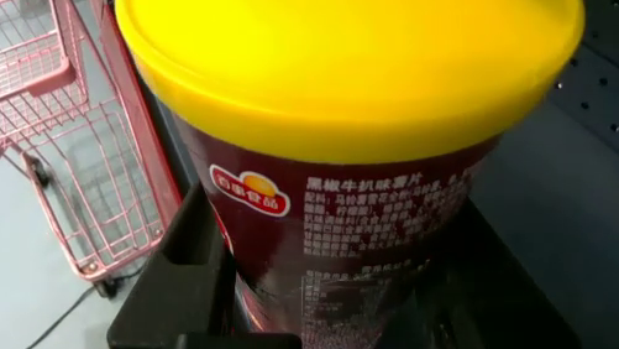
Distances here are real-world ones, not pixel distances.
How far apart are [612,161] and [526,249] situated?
10.7 centimetres

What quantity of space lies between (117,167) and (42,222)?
28.6 cm

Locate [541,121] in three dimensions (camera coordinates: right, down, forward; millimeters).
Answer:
(179, -41, 322)

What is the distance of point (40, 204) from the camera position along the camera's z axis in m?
1.318

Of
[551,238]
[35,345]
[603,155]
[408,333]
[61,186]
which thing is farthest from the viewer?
[61,186]

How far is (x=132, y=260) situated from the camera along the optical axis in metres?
1.166

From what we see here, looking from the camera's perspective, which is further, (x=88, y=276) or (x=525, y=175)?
(x=88, y=276)

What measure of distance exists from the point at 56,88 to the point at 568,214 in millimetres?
735

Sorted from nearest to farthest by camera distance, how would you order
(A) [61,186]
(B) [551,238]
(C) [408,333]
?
(C) [408,333], (B) [551,238], (A) [61,186]

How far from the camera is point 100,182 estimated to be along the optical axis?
1.362 meters

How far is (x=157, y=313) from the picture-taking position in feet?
0.247

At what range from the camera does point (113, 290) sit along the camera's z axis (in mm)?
1138

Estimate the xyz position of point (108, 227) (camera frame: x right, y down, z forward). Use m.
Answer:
(-0.632, 0.165, 1.261)

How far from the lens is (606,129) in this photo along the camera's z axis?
30.4cm

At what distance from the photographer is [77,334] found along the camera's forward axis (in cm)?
108.5

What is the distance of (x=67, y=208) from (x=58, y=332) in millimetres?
393

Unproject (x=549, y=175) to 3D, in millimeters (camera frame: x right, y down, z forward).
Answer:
(166, 0, 292)

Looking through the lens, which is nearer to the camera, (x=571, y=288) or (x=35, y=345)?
(x=571, y=288)

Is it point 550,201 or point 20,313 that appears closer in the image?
point 550,201

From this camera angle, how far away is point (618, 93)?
0.938ft

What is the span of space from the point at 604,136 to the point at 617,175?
0.031 m

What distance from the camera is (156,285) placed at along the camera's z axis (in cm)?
8.0
